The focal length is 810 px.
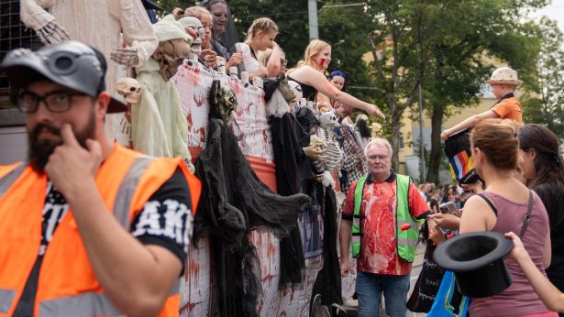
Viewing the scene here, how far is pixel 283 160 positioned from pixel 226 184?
155cm

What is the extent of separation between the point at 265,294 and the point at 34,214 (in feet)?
12.7

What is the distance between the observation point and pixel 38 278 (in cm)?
219

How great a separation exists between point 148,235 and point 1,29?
2960mm

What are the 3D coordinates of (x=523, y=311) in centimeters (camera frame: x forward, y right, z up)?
(426, 125, -79)

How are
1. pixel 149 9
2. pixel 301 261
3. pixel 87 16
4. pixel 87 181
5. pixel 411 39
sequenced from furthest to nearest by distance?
pixel 411 39 → pixel 301 261 → pixel 149 9 → pixel 87 16 → pixel 87 181

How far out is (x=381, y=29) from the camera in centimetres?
3140

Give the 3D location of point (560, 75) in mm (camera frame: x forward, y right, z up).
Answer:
(58198, 19819, 5907)

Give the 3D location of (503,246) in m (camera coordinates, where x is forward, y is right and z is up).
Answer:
(3.77, 1.02, -0.41)

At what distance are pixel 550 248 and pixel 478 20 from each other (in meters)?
30.1

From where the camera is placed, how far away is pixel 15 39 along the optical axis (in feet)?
15.2

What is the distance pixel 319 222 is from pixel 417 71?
89.1 feet

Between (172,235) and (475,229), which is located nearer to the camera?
(172,235)

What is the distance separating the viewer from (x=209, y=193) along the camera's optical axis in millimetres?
4901

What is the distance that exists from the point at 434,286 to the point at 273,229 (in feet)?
4.65

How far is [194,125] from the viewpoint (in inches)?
196

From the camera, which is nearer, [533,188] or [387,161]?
[533,188]

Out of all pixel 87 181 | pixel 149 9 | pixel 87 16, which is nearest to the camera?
pixel 87 181

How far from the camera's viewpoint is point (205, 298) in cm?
494

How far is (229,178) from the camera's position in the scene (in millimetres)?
5220

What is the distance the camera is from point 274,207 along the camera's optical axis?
552 cm

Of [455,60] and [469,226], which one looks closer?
[469,226]

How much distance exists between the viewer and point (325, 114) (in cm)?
768
